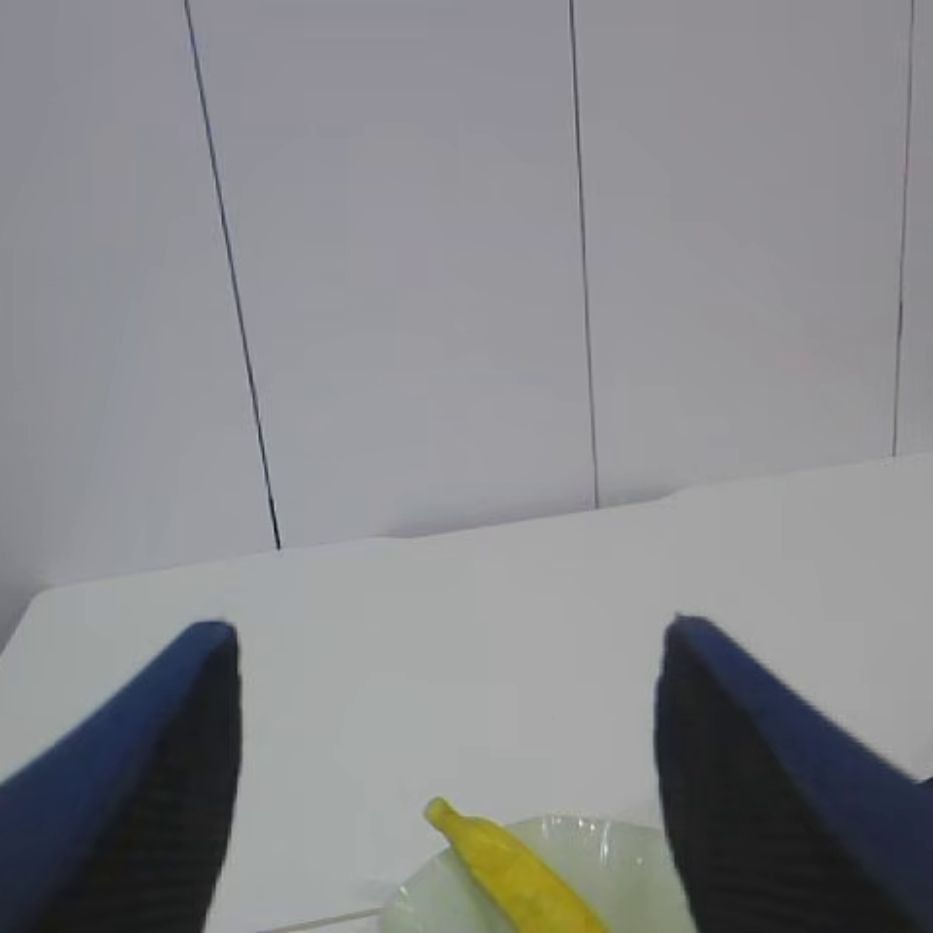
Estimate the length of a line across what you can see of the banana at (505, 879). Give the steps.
Actual span ≈ 3.5 cm
Opposite edges: (489, 897), (534, 851)
Span in pixels = √((534 - 489)² + (897 - 851)²) = 64 px
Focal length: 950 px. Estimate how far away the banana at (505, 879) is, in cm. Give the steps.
Distance = focal length · actual span / span in pixels = 950 · 3.5 / 64 = 52.0 cm
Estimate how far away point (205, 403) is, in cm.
107.4
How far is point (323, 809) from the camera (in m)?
0.690
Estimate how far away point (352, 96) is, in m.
0.994
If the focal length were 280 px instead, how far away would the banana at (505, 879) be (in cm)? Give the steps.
Distance = focal length · actual span / span in pixels = 280 · 3.5 / 64 = 15.3 cm
